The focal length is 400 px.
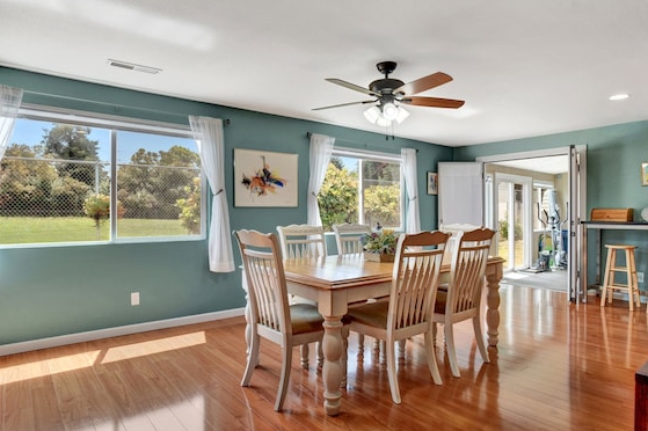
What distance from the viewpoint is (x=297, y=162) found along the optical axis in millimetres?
4987

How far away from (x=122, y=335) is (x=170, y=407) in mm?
1724

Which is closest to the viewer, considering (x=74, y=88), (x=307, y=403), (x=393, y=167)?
(x=307, y=403)

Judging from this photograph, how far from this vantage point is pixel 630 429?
2.03 meters

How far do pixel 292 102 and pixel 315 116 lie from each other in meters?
0.70

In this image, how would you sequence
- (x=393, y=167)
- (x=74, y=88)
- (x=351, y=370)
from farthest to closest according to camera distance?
(x=393, y=167) → (x=74, y=88) → (x=351, y=370)

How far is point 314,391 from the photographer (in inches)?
100

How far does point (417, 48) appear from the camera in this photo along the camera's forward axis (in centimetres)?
282

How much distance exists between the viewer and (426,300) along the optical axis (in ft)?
8.50

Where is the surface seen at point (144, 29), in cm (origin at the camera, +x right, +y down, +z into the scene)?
(-117, -121, 260)

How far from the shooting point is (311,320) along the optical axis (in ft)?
8.14

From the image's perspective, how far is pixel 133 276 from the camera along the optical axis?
152 inches

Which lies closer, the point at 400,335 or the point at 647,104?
the point at 400,335

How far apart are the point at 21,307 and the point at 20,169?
1.16 m

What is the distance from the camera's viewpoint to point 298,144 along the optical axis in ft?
16.5

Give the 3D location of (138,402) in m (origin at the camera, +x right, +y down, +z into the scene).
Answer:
(-1.13, 1.14, 2.41)

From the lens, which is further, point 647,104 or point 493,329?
point 647,104

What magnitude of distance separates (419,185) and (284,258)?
3.80 m

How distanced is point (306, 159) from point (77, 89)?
8.32 feet

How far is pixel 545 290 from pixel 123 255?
565cm

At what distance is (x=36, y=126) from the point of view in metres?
3.47

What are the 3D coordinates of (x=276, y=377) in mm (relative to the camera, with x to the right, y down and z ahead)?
(-332, 1136, 2777)

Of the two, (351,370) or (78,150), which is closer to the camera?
(351,370)
